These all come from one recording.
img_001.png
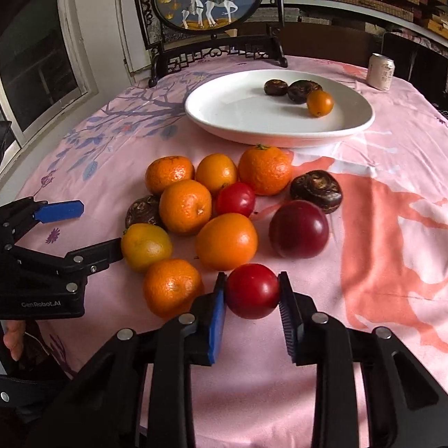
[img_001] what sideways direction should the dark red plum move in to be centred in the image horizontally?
Left
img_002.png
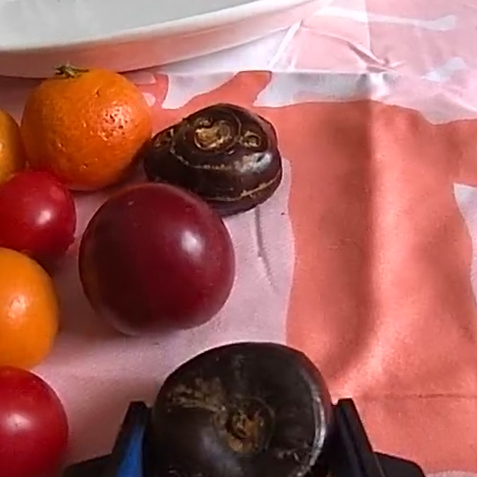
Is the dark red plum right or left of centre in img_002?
Left
